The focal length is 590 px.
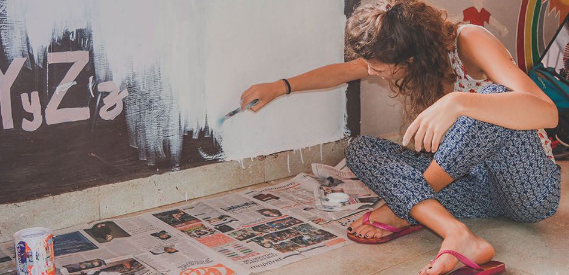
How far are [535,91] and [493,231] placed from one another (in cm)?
65

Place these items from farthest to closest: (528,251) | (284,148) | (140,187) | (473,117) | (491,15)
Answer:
(491,15) > (284,148) > (140,187) > (528,251) > (473,117)

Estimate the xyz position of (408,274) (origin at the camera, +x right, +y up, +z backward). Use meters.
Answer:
(0.37, -0.41, -1.75)

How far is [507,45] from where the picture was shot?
3.75 m

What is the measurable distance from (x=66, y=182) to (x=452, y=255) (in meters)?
1.34

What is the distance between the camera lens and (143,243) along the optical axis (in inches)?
78.7

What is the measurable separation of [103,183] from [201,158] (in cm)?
41

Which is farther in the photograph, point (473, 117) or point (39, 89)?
point (39, 89)

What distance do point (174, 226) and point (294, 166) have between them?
0.79 m

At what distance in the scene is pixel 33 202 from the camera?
205 cm

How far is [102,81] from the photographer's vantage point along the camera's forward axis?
7.01 feet

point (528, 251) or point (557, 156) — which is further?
point (557, 156)

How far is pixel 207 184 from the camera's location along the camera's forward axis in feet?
8.13

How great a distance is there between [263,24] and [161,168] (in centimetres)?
76

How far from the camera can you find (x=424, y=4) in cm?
176

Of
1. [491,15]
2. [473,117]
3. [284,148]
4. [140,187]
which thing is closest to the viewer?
[473,117]

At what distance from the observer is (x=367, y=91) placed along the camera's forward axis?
9.71ft

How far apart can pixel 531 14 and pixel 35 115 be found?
10.7ft

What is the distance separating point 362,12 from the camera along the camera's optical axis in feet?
5.94

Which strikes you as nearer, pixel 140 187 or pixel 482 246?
pixel 482 246

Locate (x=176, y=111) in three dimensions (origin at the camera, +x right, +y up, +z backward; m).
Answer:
(-0.43, 0.10, -2.34)

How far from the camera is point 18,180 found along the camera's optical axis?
2.02m

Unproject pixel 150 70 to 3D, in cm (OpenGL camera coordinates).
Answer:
(-51, 26, -224)
